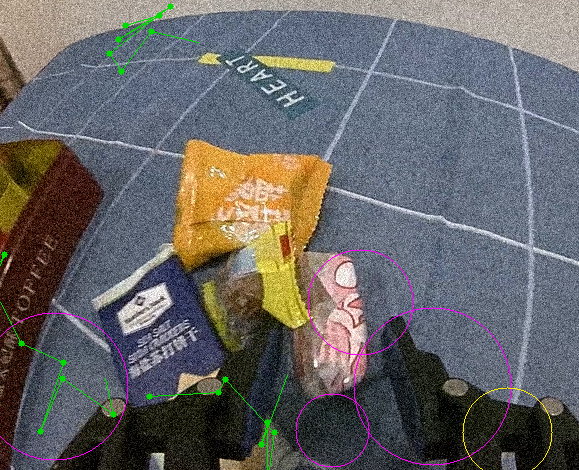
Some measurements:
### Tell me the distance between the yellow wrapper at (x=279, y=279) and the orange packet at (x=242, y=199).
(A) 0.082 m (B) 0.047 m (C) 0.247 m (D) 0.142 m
B

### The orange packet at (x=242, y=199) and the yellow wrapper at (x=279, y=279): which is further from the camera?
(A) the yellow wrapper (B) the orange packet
B

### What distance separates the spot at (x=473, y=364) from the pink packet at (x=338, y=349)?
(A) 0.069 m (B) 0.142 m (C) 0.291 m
A

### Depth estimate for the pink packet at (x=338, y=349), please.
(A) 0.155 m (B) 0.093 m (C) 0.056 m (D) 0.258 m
B

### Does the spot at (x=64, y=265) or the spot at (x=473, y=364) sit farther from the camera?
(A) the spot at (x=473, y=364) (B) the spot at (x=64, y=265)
B

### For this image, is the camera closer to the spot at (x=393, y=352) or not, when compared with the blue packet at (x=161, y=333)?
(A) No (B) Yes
B

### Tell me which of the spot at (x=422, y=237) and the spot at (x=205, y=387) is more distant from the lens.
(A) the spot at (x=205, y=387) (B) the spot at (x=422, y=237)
B

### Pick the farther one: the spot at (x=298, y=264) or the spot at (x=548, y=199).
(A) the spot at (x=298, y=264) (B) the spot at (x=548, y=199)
B

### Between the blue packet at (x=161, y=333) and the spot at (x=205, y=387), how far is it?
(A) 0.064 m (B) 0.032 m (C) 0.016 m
A

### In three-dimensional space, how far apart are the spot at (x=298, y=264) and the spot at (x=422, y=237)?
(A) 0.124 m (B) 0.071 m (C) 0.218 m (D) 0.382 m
B

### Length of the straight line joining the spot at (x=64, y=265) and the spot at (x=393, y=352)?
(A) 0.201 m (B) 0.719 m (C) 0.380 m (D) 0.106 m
A

